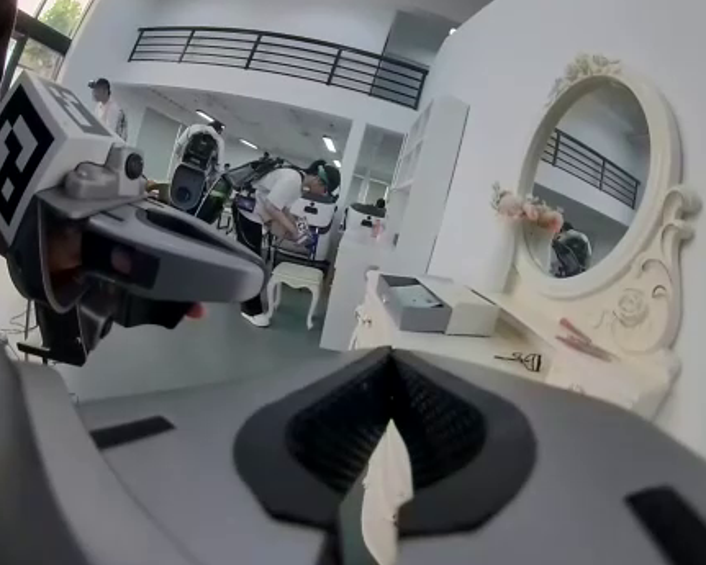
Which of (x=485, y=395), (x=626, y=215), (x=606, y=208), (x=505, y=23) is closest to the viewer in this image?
(x=485, y=395)

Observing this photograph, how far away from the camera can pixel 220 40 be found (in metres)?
2.925

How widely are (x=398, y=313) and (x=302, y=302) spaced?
206.2 cm

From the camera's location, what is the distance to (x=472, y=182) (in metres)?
1.104

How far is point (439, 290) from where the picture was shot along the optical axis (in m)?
0.649

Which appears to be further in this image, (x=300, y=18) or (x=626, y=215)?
(x=300, y=18)

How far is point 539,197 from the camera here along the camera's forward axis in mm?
634

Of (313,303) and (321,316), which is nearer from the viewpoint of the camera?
(313,303)

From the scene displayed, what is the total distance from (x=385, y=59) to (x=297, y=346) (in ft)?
14.558

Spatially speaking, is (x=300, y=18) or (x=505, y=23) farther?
(x=300, y=18)

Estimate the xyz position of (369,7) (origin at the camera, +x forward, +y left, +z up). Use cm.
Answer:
(276.8, -4.8, 485.7)

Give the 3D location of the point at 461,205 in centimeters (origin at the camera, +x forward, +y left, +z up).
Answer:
(122.6, -59.4, 41.6)

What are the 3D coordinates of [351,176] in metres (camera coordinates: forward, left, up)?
(3.643, 0.064, 1.655)

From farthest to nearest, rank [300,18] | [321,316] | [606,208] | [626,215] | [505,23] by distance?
[300,18]
[321,316]
[505,23]
[606,208]
[626,215]

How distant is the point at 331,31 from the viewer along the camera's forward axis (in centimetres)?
301.1

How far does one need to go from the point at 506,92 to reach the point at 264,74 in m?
4.172

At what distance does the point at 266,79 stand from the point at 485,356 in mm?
4766

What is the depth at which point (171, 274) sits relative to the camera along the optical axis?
12.5 cm

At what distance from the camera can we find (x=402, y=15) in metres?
2.763

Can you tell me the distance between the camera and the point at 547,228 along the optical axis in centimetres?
60.9

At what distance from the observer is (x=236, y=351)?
1.555 m

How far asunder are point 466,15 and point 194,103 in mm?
5527

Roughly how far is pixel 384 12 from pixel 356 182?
10.872 feet
